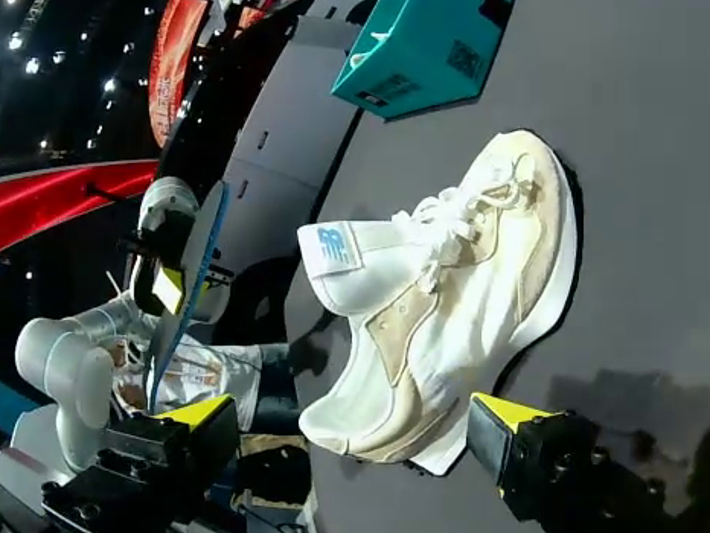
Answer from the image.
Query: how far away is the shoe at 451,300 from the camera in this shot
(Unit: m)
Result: Roughly 0.19 m.
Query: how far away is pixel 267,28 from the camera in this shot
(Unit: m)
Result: Roughly 2.08 m.
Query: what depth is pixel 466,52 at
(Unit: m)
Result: Roughly 0.33 m.
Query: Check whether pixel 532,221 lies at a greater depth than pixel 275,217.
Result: No.
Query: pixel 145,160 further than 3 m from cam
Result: Yes.
